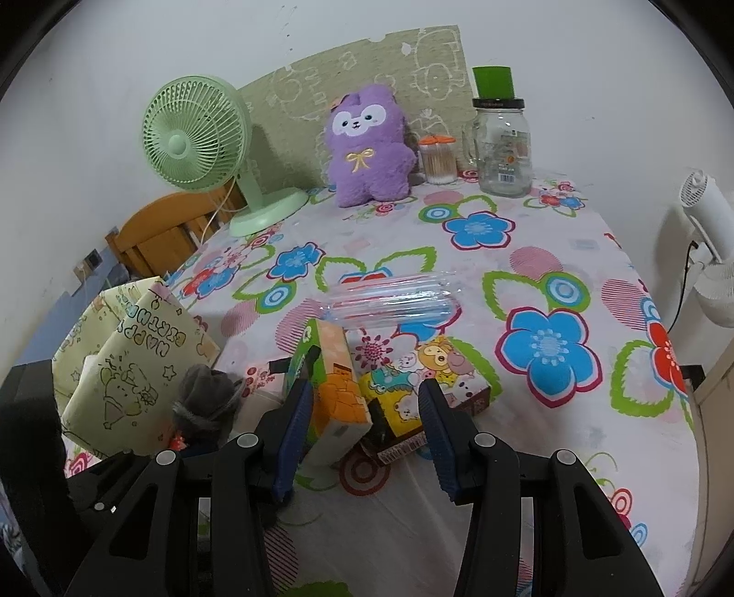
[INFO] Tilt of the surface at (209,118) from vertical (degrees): 2
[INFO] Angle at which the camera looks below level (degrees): 39
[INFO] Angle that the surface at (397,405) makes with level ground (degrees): 5
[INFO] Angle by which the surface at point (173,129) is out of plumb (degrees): 8
